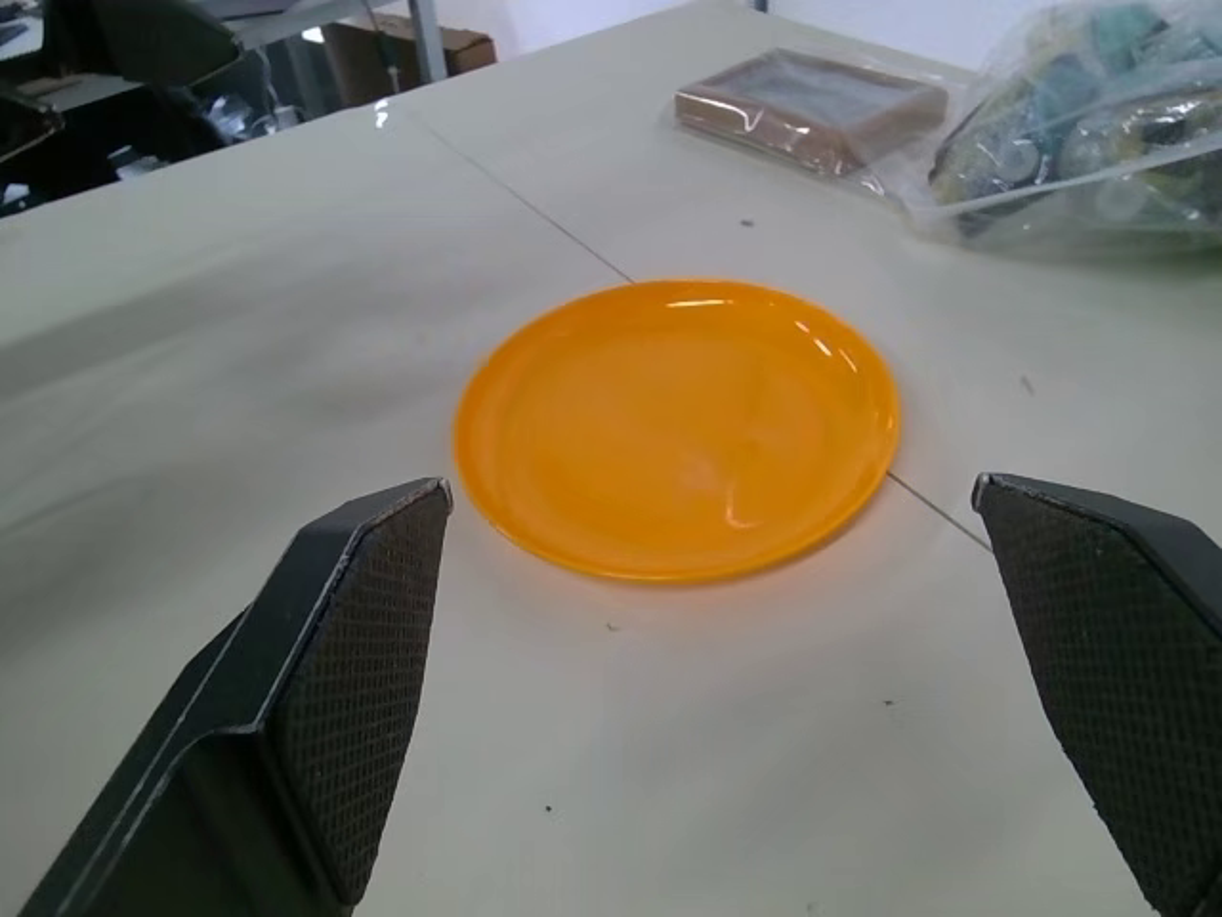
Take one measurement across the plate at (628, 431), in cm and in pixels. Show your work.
True size ≈ 19.9 cm
Edges: (455, 431), (898, 431)
Apparent size = 898 − 455 = 443 px
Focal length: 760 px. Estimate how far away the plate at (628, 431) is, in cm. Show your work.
Depth = focal length × true size / apparent size = 760 × 19.9 / 443 = 34.1 cm
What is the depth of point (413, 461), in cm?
35.9
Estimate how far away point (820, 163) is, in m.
0.53
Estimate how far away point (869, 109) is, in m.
0.56
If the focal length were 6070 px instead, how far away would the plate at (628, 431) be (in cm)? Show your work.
Depth = focal length × true size / apparent size = 6070 × 19.9 / 443 = 272.7 cm
